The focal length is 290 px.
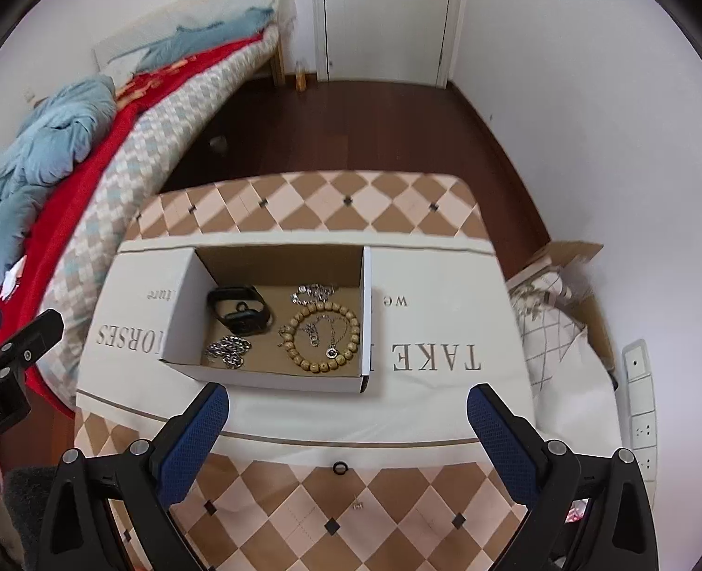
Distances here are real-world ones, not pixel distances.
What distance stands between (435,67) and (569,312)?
1.889 metres

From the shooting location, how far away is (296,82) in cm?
160.5

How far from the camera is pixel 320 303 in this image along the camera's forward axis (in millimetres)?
299

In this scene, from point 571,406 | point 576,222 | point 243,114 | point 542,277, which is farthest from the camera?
point 243,114

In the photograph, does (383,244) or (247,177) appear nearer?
(383,244)

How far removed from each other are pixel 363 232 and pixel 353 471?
0.893 feet

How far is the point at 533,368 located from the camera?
0.524m

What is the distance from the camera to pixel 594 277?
23.03 inches

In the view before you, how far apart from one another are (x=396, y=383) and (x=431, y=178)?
1.034 feet

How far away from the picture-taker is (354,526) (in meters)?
0.192

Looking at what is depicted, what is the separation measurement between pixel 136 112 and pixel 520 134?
4.616ft

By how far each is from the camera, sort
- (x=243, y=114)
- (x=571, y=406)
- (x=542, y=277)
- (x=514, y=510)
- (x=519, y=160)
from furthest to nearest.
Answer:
(x=243, y=114), (x=519, y=160), (x=542, y=277), (x=571, y=406), (x=514, y=510)

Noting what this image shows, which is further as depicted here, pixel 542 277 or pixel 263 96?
pixel 263 96

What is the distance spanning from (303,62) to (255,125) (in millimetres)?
742

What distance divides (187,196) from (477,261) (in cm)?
44.8

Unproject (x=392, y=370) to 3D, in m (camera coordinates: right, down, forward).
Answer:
(0.041, 0.082, 0.271)

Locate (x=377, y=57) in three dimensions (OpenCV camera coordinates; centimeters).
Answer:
(18.8, -160.2, 153.7)

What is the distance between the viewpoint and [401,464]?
224 mm

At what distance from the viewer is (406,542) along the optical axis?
0.182 metres

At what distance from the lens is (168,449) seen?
0.061 m

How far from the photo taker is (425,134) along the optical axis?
129.8cm

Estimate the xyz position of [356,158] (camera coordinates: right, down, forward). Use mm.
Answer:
(24, -550, 1160)

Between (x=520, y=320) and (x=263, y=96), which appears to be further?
(x=263, y=96)
